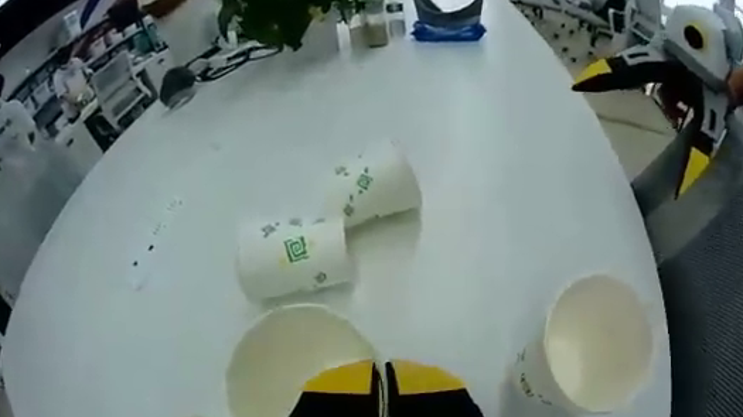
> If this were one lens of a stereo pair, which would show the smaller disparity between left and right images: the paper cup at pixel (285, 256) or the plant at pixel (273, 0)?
The plant.
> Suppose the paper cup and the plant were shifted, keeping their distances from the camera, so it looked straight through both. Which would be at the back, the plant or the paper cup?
The plant.
